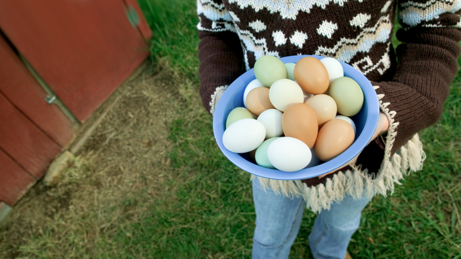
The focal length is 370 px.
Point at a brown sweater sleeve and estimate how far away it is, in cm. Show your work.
Pixel: (218, 63)
Edges: (208, 110), (225, 31)
Size in pixels = sqrt((225 - 208)**2 + (110 - 31)**2) = 81 px
Physical size ~ 14.3 cm
Depth = focal length * physical size / size in pixels = 370 * 14.3 / 81 = 65.3 cm
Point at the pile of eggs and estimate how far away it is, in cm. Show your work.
Pixel: (295, 113)
Edges: (223, 142), (359, 87)
Size in pixels = sqrt((359 - 223)**2 + (142 - 87)**2) = 147 px
Physical size ~ 21.3 cm
Depth = focal length * physical size / size in pixels = 370 * 21.3 / 147 = 53.6 cm
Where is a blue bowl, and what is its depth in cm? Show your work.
Pixel: (360, 122)
Edges: (214, 130), (377, 121)
Size in pixels = sqrt((377 - 214)**2 + (130 - 121)**2) = 163 px
Physical size ~ 22.3 cm
Depth = focal length * physical size / size in pixels = 370 * 22.3 / 163 = 50.6 cm
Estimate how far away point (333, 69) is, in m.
0.544
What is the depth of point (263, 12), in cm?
54.4
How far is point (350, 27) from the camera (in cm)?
52.8
